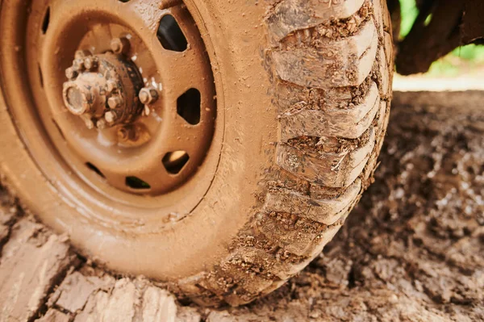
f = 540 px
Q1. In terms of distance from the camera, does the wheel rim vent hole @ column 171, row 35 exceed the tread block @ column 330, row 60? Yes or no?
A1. yes

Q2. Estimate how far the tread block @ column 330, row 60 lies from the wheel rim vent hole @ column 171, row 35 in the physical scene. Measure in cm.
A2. 23.2

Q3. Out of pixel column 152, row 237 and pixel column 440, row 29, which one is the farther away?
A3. pixel column 440, row 29

